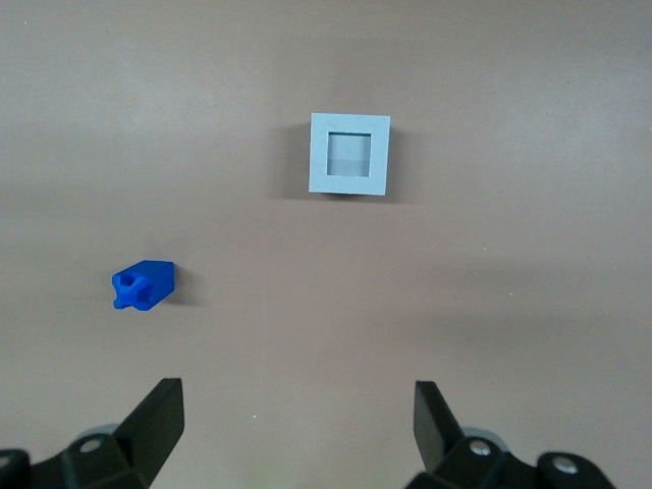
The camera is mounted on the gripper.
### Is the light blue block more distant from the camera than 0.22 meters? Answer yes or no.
Yes

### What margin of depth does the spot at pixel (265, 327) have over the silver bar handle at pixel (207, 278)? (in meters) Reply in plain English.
I can't spot any silver bar handle.

